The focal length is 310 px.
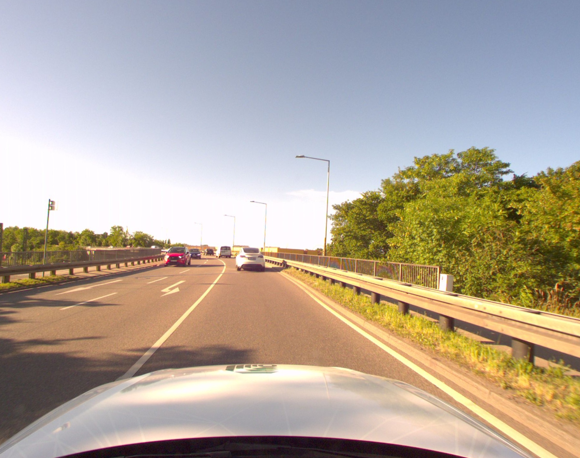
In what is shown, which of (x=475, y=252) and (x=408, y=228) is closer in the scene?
(x=475, y=252)

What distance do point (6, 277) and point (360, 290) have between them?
12.6m

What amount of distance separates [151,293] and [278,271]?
11763mm

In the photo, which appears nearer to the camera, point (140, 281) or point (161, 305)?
point (161, 305)

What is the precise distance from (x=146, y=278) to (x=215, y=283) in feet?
13.4

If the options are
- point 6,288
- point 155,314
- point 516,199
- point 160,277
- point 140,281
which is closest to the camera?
point 155,314

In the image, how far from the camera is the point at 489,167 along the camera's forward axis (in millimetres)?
23078

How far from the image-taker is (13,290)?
9.67 metres

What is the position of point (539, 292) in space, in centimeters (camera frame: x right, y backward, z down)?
(645, -918, 170)

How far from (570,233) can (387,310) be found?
9088mm

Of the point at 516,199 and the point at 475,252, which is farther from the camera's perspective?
the point at 516,199

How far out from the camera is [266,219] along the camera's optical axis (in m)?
49.4

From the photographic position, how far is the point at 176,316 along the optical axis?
6.68 m

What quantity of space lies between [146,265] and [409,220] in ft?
65.5

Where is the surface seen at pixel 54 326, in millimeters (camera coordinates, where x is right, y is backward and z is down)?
(-4580, -5406, 1871)

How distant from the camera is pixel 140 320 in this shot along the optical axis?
20.4 feet

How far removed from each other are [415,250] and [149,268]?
17.8 m

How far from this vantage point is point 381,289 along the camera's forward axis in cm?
691

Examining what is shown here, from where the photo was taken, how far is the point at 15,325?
5.41 meters

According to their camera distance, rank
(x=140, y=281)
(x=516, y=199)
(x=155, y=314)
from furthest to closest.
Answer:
(x=516, y=199) > (x=140, y=281) > (x=155, y=314)

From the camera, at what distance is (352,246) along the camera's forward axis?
2418cm

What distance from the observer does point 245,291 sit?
1107cm

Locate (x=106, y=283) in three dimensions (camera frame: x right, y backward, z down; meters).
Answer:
(-8.02, -12.56, 2.33)
